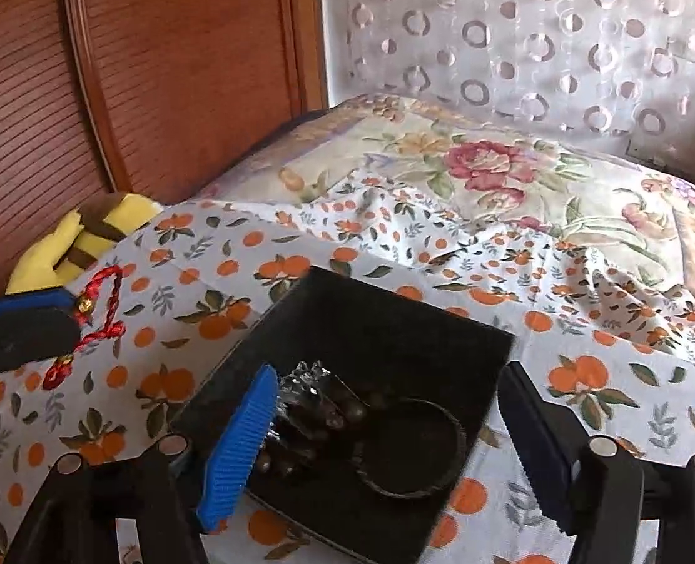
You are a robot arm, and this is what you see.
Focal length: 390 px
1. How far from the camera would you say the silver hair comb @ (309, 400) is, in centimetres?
20.7
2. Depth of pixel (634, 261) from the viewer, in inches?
25.3
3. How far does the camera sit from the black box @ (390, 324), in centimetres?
21.9
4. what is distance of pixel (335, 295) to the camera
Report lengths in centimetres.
22.9
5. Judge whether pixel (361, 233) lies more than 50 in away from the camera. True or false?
False
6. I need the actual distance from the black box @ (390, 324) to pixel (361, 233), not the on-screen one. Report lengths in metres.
0.439
